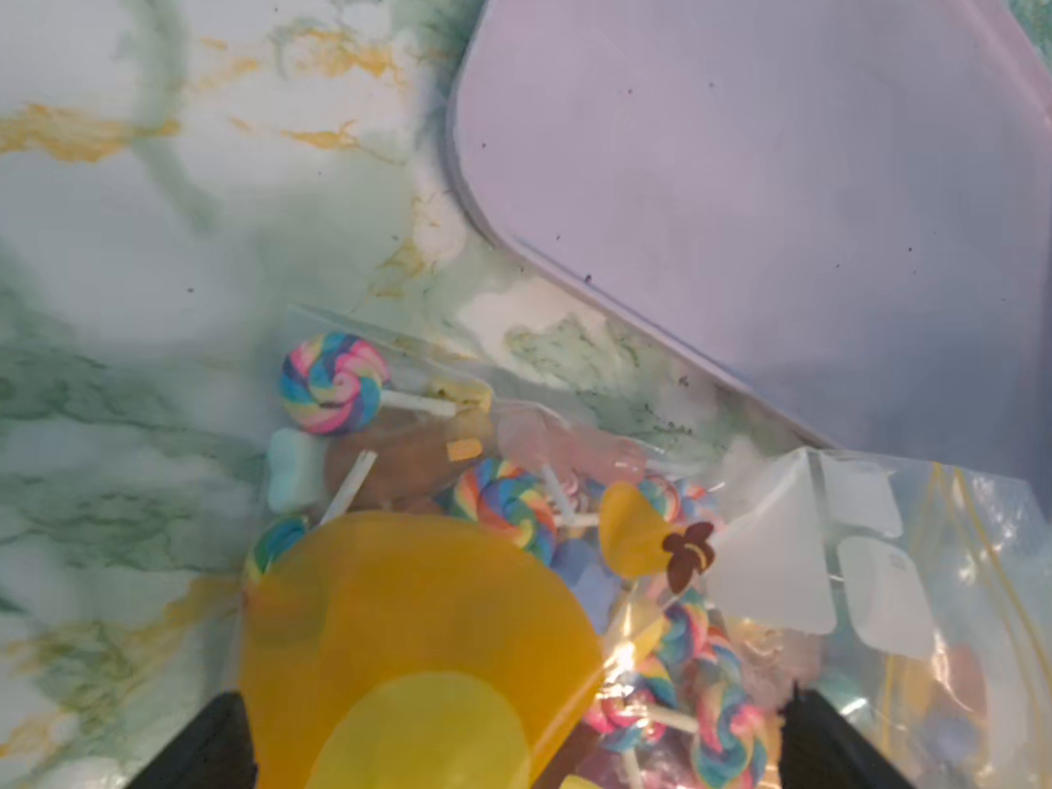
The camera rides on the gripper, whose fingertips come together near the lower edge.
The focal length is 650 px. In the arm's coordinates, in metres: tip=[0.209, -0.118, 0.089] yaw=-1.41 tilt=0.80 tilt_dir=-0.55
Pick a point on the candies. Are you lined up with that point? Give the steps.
Candies: at (328, 378)
Where the gripper would land, going straight down: (383, 647)
Gap right in the image ≈ -0.004 m
Gap up in the image ≈ 0.052 m
Image right, in the arm's axes = (cos(yaw), sin(yaw)) = (cos(-1.41), sin(-1.41)) = (0.160, -0.987)
Image up, in the arm's axes = (-sin(yaw), cos(yaw)) = (0.987, 0.160)
Move = gap right · image right + gap up · image up = -0.004 · (0.160, -0.987) + 0.052 · (0.987, 0.160) = (0.051, 0.012) m
Target = tip + move = (0.209, -0.118) + (0.051, 0.012) = (0.260, -0.106) m
Length of the move = √(0.051² + 0.012²) = 0.052 m
Lined up (within 0.02 m)? 0.052 ≥ 0.02, so no
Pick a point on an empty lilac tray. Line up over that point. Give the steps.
Empty lilac tray: at (753, 113)
Where the gripper would land, going straight down: (383, 647)
Gap right in the image ≈ 0.166 m
Gap up in the image ≈ 0.159 m
Image right, in the arm's axes = (cos(yaw), sin(yaw)) = (cos(-1.41), sin(-1.41)) = (0.160, -0.987)
Image up, in the arm's axes = (-sin(yaw), cos(yaw)) = (0.987, 0.160)
Move = gap right · image right + gap up · image up = 0.166 · (0.160, -0.987) + 0.159 · (0.987, 0.160) = (0.183, -0.138) m
Target = tip + move = (0.209, -0.118) + (0.183, -0.138) = (0.392, -0.256) m
Length of the move = √(0.183² + (-0.138)²) = 0.229 m
Lined up before moving (within 0.02 m)? 0.229 ≥ 0.02, so no
